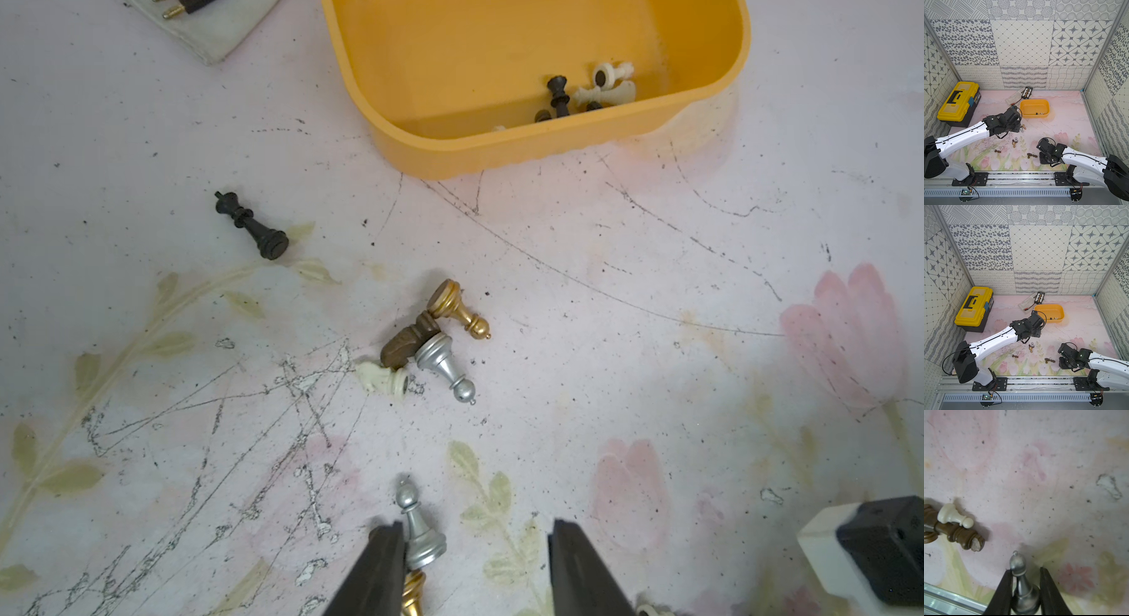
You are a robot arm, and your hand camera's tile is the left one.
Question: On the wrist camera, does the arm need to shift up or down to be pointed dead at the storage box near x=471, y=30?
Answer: up

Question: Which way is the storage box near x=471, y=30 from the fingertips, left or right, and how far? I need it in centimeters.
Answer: left 0.5

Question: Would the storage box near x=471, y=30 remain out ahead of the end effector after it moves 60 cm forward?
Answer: No.

